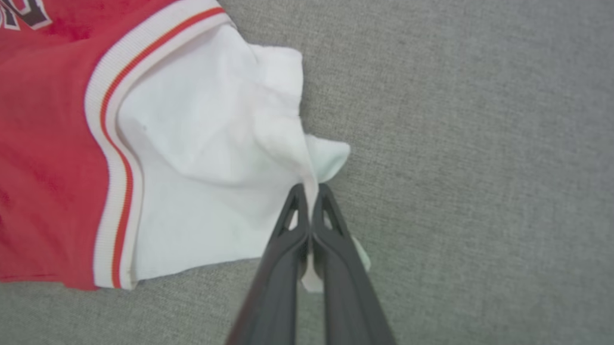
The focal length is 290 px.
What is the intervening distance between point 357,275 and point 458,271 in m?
0.092

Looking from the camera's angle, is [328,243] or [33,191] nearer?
[328,243]

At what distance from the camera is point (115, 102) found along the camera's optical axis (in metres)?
0.121

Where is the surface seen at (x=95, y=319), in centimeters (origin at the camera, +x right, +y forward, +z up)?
(-10.1, 13.4, -7.0)

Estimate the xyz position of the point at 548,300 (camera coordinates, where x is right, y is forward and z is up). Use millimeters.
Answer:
(114, 132, -60)

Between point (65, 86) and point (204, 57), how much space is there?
2.35 inches

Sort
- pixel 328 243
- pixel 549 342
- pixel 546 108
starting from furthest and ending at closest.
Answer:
1. pixel 546 108
2. pixel 549 342
3. pixel 328 243

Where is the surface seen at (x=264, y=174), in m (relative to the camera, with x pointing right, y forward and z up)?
(-0.018, 0.121, -0.001)

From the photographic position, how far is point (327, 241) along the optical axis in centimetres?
7.7

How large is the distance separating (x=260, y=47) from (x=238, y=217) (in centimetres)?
8.1

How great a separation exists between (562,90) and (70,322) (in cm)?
27.8

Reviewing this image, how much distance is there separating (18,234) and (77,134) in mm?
58

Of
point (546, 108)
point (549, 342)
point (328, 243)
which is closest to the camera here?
point (328, 243)

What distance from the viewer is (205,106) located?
126mm

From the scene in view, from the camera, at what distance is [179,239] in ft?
0.439

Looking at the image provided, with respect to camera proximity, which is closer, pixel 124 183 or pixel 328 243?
pixel 328 243

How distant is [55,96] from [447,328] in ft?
0.671

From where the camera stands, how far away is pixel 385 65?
5.93 inches

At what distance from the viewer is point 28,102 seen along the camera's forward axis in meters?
0.129

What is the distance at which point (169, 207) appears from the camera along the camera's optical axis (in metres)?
0.134

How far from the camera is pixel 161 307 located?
0.134 meters

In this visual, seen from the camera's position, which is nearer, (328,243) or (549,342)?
(328,243)

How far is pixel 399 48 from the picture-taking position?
0.153 m
